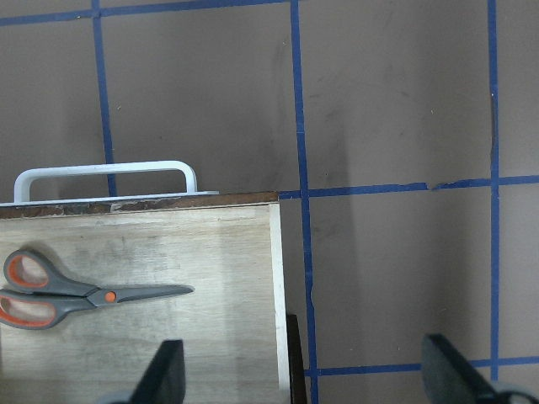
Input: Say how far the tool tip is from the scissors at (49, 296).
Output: 328 millimetres.
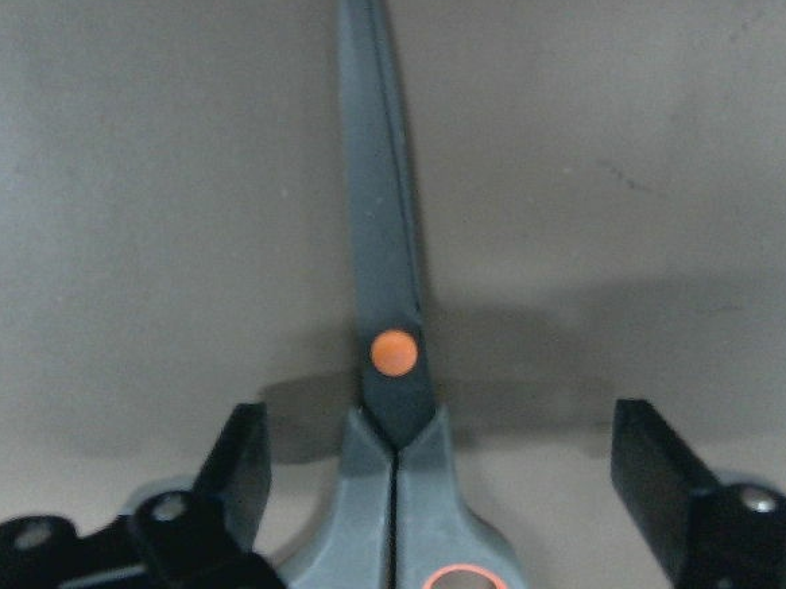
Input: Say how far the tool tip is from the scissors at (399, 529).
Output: 29 millimetres.
